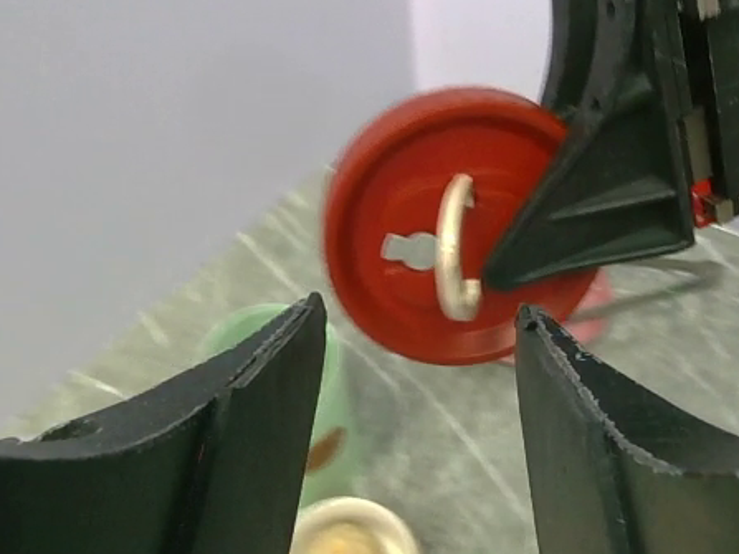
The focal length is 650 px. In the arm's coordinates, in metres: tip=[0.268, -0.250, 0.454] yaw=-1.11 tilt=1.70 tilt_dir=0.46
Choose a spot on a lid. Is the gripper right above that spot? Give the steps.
Lid: pixel (379, 194)
Spot straight below the gripper: below the picture
Offset right in the picture: about -0.020 m
Offset up in the picture: about 0.095 m
Picture right, in the arm's axes = (cos(yaw), sin(yaw)) = (cos(-1.11), sin(-1.11)) = (0.445, -0.896)
Picture up, in the arm's axes = (-sin(yaw), cos(yaw)) = (0.896, 0.445)
Move = offset right * picture right + offset up * picture up = -0.020 * (0.445, -0.896) + 0.095 * (0.896, 0.445) = (0.076, 0.060) m
Goal = tip + move = (0.268, -0.250) + (0.076, 0.060) = (0.344, -0.190) m
Distance to move = sqrt(0.076^2 + 0.060^2) = 0.097 m
Lined up (within 0.02 m)? 0.097 >= 0.02, so no
